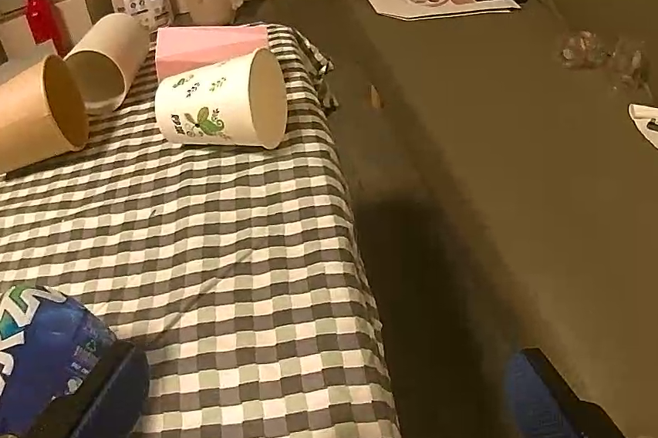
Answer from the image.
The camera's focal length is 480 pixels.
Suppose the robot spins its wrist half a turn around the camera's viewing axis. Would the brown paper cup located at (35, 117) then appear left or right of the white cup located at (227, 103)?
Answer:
Right.
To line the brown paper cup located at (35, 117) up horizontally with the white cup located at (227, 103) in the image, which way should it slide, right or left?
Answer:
Right.
